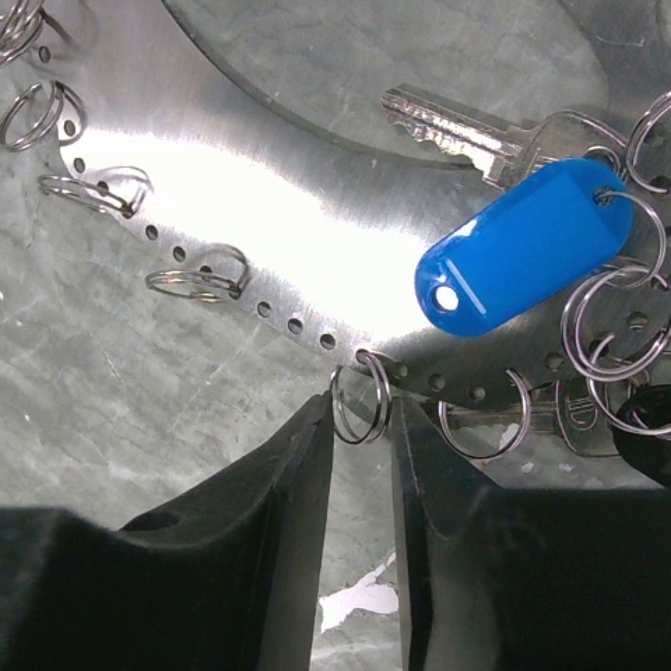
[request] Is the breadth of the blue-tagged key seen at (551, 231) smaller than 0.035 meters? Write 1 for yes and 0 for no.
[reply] 1
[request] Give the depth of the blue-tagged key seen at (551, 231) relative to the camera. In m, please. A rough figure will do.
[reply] 0.12 meters
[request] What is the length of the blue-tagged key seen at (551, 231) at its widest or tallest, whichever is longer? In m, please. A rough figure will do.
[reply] 0.05 meters
